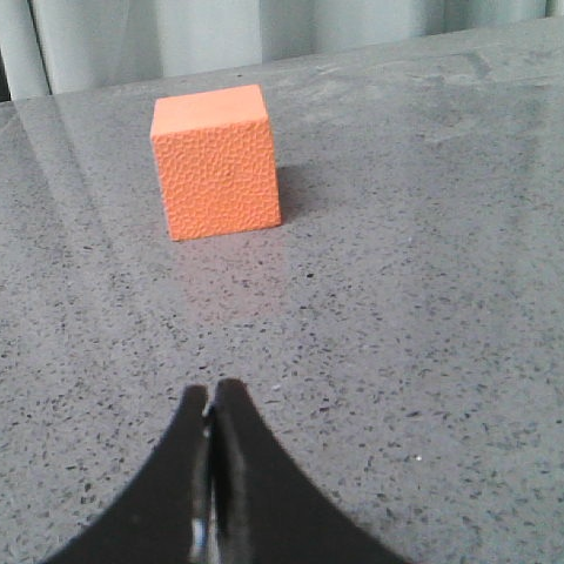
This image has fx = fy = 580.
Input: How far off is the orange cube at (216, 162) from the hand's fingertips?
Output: About 19 cm from the orange cube at (216, 162).
